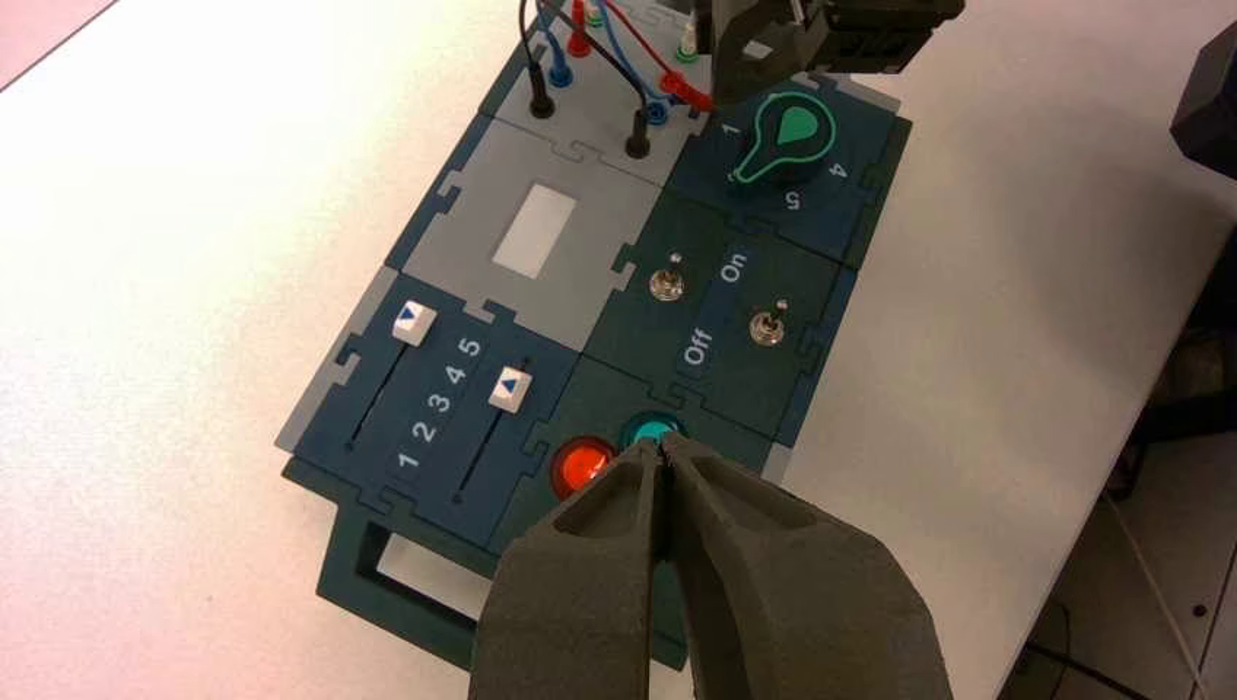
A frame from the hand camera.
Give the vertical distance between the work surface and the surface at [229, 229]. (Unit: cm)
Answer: 0.0 centimeters
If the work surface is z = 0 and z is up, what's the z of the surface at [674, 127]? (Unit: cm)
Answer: 8.7 centimeters
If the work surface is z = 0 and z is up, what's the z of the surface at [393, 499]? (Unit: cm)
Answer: 8.8 centimeters
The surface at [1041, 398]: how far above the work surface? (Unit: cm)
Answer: 0.0 centimeters
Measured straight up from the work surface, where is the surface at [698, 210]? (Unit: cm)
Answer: 8.7 centimeters
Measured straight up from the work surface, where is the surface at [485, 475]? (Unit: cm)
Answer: 8.8 centimeters
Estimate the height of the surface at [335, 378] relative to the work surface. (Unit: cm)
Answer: 8.8 centimeters
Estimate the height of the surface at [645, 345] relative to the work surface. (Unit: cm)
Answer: 8.8 centimeters
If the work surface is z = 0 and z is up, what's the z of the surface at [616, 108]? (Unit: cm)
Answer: 8.7 centimeters
